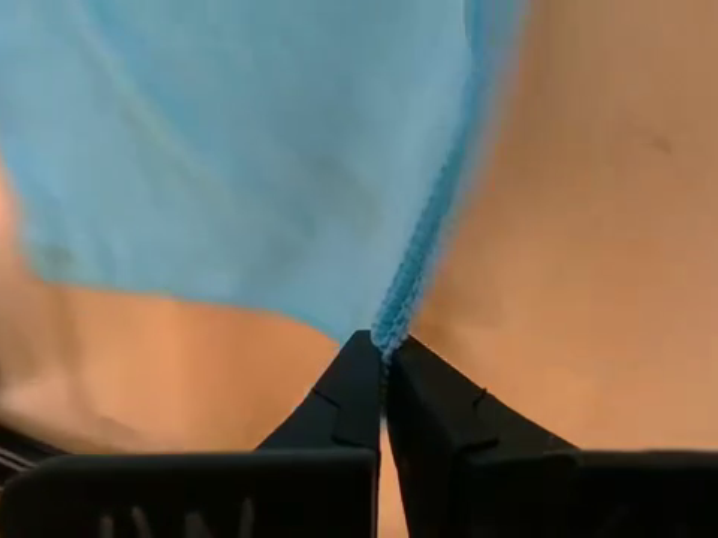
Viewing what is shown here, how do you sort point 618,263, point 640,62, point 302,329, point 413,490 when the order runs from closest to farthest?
point 413,490 < point 640,62 < point 618,263 < point 302,329

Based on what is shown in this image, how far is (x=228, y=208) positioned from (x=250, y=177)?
0.023 m

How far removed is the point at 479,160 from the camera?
0.201 metres

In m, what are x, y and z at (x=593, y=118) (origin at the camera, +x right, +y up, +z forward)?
(0.086, 0.055, 0.183)

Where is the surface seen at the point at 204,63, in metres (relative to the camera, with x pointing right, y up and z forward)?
(-0.075, 0.099, 0.229)

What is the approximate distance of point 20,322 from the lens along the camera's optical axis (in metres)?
0.356

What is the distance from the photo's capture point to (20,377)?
38.2 cm

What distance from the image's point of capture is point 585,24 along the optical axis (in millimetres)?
173

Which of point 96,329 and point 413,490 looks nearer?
point 413,490

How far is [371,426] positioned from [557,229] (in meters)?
0.160

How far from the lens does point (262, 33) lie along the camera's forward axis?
21.4 centimetres

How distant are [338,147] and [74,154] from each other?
0.559ft

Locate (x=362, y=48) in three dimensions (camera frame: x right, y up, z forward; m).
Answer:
(0.001, 0.092, 0.202)

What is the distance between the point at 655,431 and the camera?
0.215 metres

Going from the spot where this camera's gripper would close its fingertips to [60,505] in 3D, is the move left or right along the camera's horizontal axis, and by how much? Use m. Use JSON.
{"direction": "left", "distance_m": 0.026}

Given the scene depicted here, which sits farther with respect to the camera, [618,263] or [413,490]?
[618,263]

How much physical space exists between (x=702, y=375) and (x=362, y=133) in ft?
0.563

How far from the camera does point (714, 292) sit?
189 mm

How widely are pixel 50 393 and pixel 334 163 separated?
31.9cm

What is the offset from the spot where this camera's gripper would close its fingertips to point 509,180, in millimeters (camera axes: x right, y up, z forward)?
(57, 56, 90)

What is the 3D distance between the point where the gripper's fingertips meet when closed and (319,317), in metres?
0.150

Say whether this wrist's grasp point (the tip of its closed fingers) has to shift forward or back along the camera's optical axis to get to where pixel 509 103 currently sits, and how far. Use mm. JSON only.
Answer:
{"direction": "forward", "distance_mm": 81}

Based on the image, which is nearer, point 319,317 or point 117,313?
point 319,317

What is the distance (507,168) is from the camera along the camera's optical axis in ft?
0.652

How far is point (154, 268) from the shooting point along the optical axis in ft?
0.937

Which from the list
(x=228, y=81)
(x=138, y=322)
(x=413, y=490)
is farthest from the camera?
(x=138, y=322)

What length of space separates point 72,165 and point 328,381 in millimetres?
275
